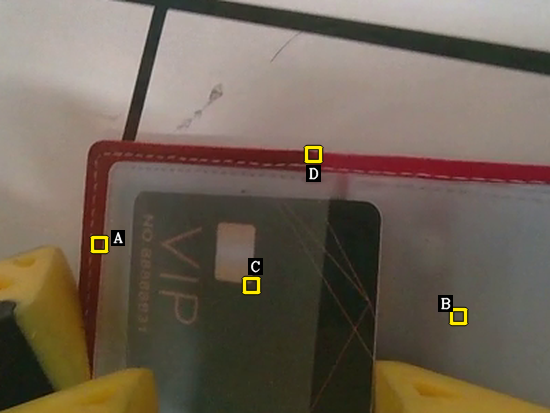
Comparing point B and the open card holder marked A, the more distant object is the open card holder marked A.
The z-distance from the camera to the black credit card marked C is 4.0 inches.
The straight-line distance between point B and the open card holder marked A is 3.0 inches.
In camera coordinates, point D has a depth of 4.1 inches.
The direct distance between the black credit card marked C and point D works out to 1.1 inches.
